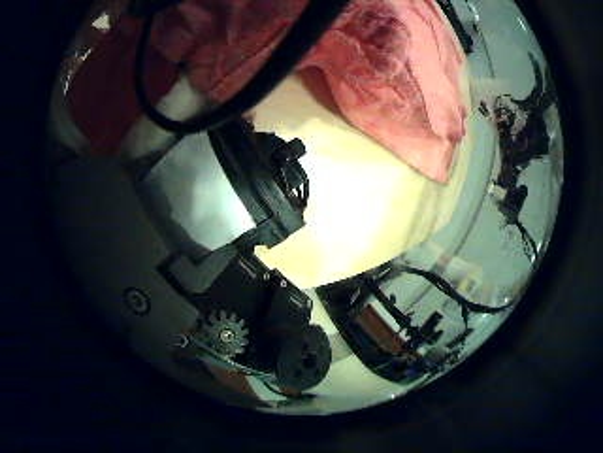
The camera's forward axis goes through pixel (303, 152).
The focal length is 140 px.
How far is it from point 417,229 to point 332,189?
0.298 m

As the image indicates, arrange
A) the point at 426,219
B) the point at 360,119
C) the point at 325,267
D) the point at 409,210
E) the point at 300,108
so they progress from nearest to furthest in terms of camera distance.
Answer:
the point at 300,108 → the point at 360,119 → the point at 325,267 → the point at 409,210 → the point at 426,219

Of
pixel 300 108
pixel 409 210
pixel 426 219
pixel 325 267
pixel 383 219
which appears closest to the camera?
pixel 300 108

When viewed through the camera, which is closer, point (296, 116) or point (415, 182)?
point (296, 116)

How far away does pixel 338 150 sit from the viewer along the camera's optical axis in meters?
0.115

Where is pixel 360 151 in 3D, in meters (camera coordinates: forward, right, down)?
(0.125, 0.052, -0.001)

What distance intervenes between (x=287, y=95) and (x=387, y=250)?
0.944 ft

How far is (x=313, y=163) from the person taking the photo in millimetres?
109

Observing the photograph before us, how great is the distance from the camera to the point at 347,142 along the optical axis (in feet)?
0.386

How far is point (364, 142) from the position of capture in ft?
0.410

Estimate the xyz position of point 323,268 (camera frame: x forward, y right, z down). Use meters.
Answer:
(0.144, 0.024, 0.143)

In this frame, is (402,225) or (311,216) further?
(402,225)

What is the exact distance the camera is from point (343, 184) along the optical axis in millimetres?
125

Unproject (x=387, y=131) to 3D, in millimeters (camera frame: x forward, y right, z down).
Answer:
(133, 86, -22)

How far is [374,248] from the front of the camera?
0.582 feet

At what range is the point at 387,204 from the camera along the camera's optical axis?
6.36 inches

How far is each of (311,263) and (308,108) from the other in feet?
0.520

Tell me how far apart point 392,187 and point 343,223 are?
7.9cm

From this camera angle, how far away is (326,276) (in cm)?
15.2

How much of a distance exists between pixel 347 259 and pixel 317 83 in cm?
20.8

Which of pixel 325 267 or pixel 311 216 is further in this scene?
pixel 325 267

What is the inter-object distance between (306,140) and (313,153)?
1.2 centimetres

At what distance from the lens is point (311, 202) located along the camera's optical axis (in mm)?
116
